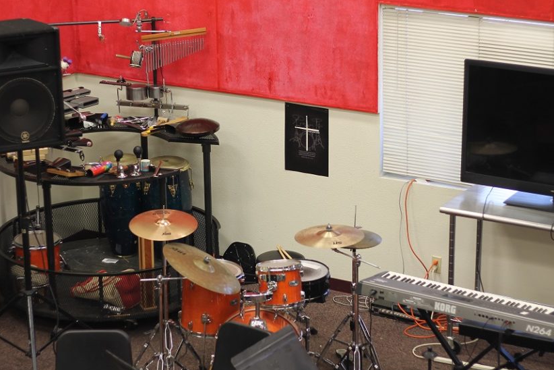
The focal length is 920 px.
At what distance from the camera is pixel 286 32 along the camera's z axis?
21.9 feet

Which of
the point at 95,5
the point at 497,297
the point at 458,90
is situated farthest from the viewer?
the point at 95,5

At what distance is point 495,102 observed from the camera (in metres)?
5.73

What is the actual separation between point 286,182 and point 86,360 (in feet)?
8.69

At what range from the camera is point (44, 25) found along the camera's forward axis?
5.24 metres

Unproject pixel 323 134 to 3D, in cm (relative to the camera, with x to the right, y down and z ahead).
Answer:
(34, -37, 677)

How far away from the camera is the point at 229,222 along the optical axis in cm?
736

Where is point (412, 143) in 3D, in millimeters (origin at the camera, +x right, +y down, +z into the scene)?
(955, -292, 6482)

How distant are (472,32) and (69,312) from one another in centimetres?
334

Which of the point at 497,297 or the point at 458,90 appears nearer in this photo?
the point at 497,297

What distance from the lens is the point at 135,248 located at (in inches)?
277

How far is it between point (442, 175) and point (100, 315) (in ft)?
8.46

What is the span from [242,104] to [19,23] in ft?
7.10

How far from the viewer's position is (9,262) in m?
6.43

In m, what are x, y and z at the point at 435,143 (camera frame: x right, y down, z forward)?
(1.10, -0.29, 6.39)

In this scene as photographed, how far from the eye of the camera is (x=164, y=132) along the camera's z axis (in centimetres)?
670

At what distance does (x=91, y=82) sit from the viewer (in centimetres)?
757

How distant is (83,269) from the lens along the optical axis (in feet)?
22.6

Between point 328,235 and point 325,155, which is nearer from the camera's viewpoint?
point 328,235

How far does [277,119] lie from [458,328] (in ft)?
7.21

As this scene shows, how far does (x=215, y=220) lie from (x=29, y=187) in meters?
1.57

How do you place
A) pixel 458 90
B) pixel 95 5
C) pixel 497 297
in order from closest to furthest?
pixel 497 297, pixel 458 90, pixel 95 5

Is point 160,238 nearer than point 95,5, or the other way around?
point 160,238
